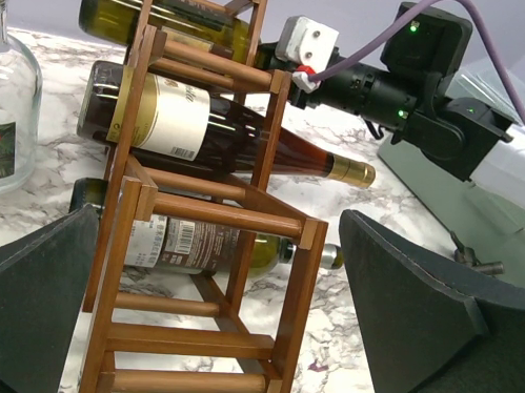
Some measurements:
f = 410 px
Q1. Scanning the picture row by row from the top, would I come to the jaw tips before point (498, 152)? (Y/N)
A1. N.

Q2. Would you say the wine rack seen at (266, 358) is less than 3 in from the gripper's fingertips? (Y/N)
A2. N.

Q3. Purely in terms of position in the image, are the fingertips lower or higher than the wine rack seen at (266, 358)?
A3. Higher.

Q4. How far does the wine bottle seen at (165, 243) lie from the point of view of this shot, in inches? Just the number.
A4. 14.4

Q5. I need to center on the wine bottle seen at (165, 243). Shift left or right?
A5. left

